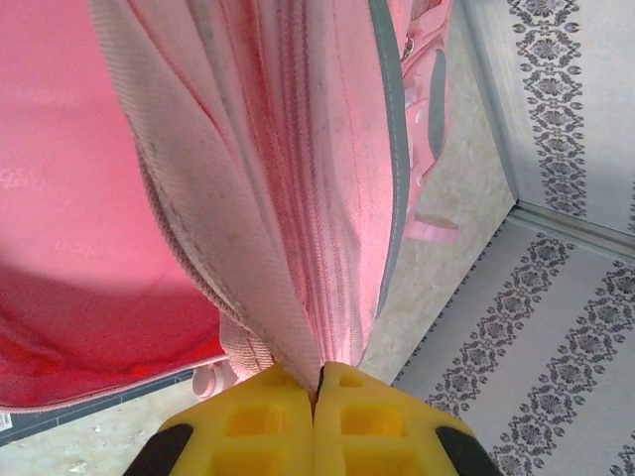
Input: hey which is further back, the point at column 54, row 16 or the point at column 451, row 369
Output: the point at column 451, row 369
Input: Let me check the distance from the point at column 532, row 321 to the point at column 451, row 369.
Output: 0.170 m
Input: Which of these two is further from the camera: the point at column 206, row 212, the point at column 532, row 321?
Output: the point at column 532, row 321
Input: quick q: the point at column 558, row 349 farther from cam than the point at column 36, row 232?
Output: yes
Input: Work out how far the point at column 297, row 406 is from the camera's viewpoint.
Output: 0.070 m
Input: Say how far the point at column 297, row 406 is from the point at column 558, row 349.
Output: 0.751 m
